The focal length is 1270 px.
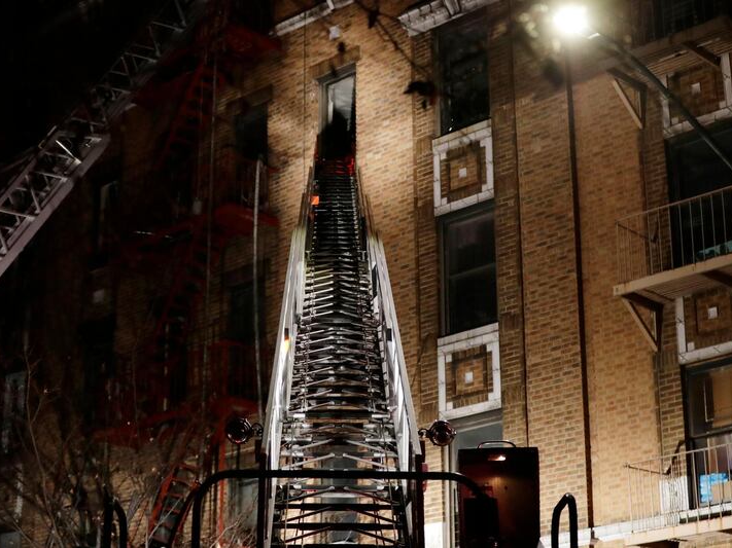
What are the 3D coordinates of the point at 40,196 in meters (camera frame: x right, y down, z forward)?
(-5.80, -1.38, 22.68)

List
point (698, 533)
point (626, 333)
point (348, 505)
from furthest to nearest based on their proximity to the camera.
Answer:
point (626, 333), point (698, 533), point (348, 505)

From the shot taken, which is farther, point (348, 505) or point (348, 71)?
point (348, 71)

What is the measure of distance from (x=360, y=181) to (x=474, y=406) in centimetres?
472

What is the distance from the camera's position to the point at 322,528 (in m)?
12.0

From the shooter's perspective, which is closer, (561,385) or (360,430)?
(360,430)

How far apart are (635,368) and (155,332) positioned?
971 centimetres

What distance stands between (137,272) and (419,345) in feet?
23.6

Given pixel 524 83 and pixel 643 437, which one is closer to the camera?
pixel 643 437

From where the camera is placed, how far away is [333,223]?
22344 mm

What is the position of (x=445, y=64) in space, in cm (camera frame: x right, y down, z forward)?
(137, -362, 2192)

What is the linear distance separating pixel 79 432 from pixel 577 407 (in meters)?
10.0

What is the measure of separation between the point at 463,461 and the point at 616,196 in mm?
7145

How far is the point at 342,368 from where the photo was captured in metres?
16.1

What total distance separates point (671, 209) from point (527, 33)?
4.46 m

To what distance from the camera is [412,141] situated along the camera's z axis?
848 inches

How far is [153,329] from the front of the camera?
23.9m

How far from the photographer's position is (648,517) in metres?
15.8

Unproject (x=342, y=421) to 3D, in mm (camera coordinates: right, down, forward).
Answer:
(-275, 1710, 14782)

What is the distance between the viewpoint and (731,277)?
15.7 meters

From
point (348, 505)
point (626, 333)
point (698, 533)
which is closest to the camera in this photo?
point (348, 505)

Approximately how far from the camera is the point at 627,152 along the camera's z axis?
18.0 m

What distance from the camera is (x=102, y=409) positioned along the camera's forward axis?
23.6m
